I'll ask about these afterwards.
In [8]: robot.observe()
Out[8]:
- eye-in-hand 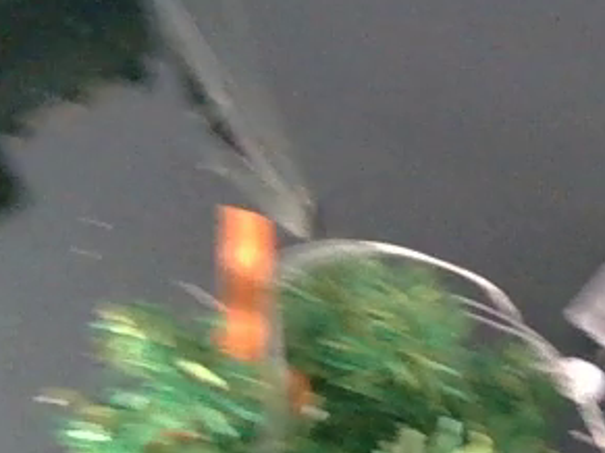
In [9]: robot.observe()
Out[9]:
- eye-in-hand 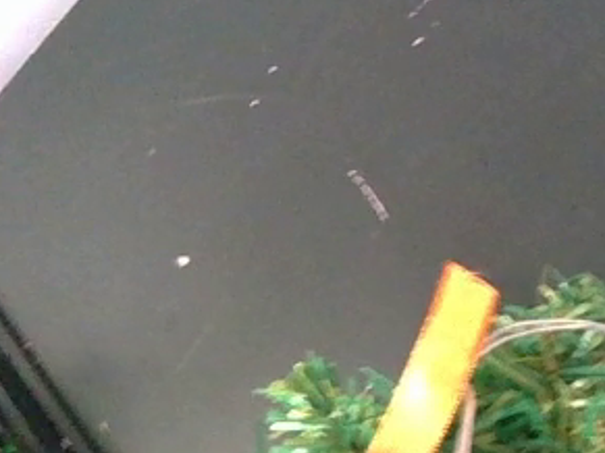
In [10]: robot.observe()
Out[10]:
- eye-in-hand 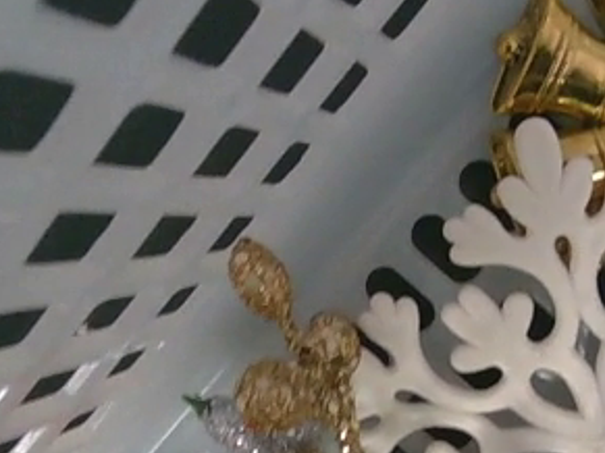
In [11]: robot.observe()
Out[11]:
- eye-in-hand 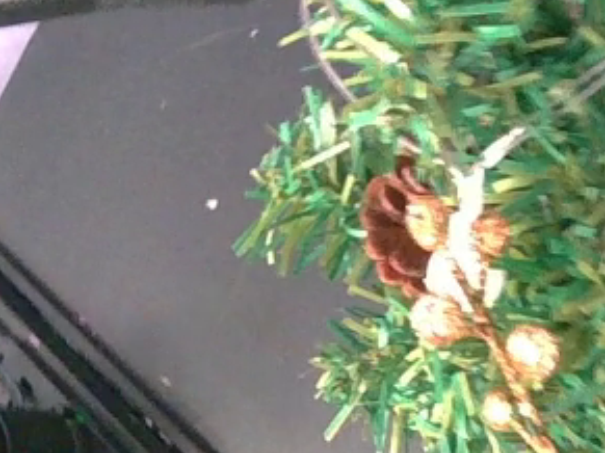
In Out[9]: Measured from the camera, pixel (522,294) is 41.7 cm away.
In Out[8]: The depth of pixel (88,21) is 21.8 cm.
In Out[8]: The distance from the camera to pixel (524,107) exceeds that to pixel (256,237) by 27.5 cm.
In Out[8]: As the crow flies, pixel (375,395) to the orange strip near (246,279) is 5.1 cm.
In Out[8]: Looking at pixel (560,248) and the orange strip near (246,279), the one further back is pixel (560,248).
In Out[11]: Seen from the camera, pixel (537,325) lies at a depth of 13.6 cm.
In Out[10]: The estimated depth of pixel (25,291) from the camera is 6.9 cm.
